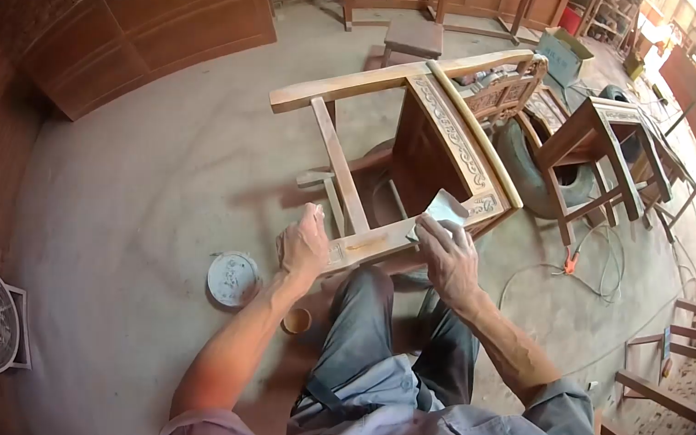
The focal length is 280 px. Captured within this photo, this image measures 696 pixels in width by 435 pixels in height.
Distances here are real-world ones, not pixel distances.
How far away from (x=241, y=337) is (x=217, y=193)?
3.245 ft

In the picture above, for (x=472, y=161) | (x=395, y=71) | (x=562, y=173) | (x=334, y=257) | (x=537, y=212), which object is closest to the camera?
(x=334, y=257)

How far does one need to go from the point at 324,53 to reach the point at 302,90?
3.772ft

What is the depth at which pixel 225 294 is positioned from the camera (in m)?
0.883

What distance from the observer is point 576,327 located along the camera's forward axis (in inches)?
35.11

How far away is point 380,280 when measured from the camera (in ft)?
1.940

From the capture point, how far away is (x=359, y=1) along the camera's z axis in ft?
5.571

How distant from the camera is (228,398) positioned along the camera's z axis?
27.0 centimetres

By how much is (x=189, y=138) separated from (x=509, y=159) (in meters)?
1.590

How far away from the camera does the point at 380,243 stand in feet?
1.520

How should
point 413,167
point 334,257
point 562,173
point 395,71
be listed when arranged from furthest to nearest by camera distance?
point 562,173
point 413,167
point 395,71
point 334,257

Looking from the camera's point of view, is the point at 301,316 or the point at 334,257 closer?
the point at 334,257

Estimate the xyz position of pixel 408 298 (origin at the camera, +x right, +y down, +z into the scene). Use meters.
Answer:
(0.215, 0.288, 0.962)

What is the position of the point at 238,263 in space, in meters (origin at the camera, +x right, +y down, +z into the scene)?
(-0.370, 0.159, 0.903)

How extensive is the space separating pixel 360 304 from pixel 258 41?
1.699 m

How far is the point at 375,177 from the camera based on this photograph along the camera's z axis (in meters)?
0.987

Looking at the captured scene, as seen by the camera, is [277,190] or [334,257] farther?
[277,190]

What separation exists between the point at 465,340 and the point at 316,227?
38.6 centimetres

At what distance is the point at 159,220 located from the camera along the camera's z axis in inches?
45.14

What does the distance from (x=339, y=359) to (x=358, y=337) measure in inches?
2.44

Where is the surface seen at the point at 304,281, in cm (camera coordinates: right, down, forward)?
(-6.3, 9.3, 40.2)

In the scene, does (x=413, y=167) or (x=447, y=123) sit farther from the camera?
(x=413, y=167)

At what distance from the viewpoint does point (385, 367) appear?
477 millimetres
